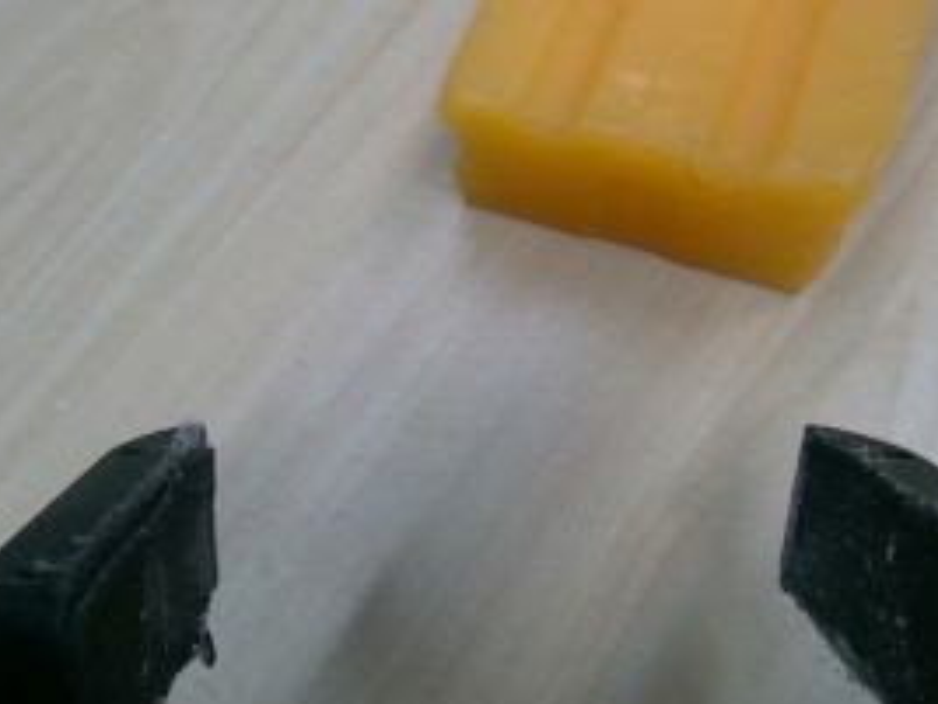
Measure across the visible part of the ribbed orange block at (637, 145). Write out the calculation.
True span ≈ 6.7 cm
Edge pixels: (463, 145), (890, 145)
Span in pixels = 890 − 463 = 427 px
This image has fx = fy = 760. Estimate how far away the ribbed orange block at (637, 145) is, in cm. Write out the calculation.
Depth = focal length × true span / span in pixels = 760 × 6.7 / 427 = 11.9 cm
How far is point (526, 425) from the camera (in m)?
0.137
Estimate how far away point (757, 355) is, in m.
0.136
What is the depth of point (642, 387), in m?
0.137
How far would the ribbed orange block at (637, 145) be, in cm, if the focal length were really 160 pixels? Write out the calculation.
Depth = focal length × true span / span in pixels = 160 × 6.7 / 427 = 2.5 cm
